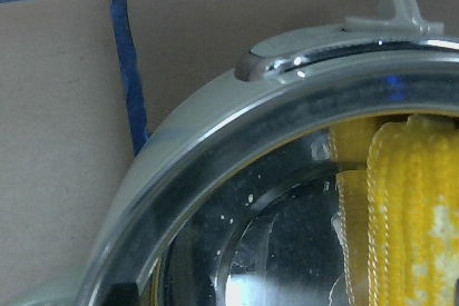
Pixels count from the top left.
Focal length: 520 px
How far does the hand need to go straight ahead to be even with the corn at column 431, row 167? about 4.1 centimetres
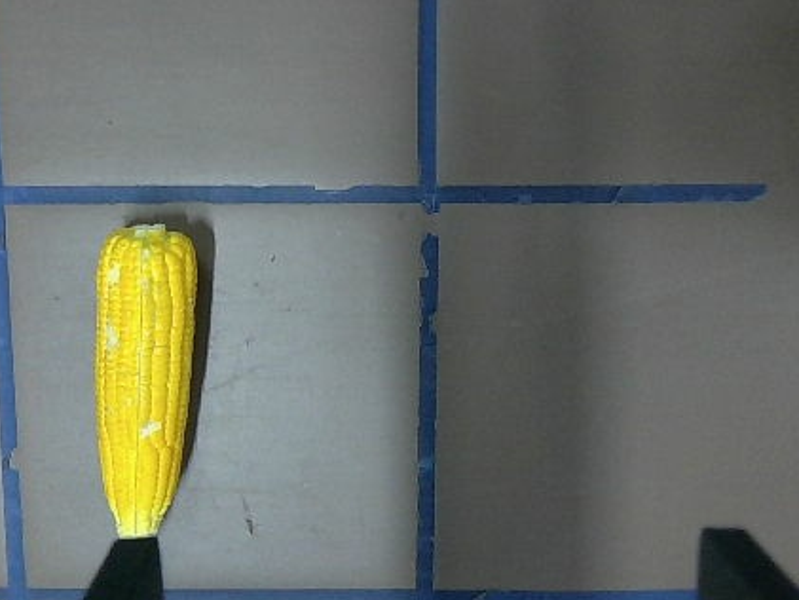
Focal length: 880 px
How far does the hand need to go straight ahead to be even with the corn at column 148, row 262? about 28.6 centimetres
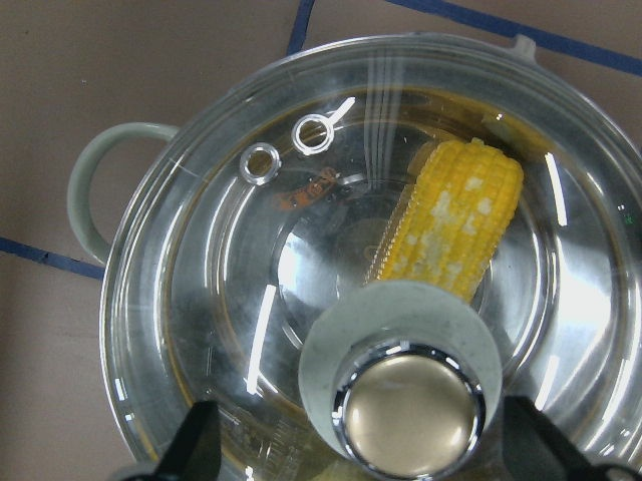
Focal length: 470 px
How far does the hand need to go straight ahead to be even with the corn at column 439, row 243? about 7.2 centimetres
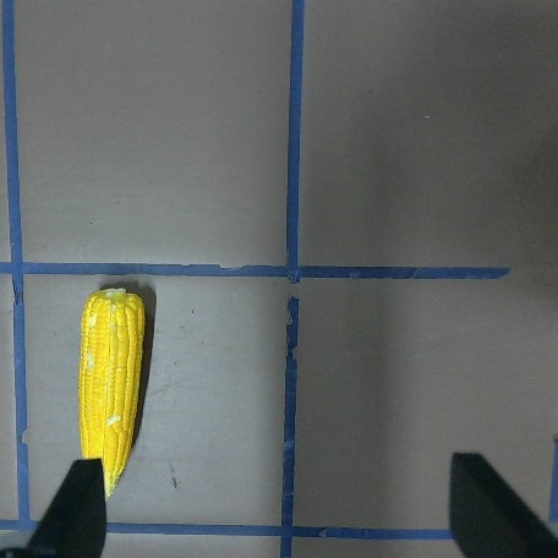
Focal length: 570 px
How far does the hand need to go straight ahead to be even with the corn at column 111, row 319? about 28.7 centimetres
